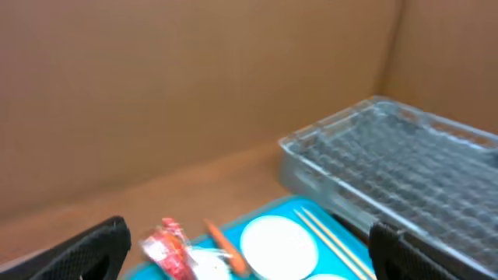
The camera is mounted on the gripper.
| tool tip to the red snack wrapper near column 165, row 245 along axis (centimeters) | 24.4 |
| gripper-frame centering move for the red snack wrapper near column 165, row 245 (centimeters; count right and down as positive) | (-14.7, 28.6) |
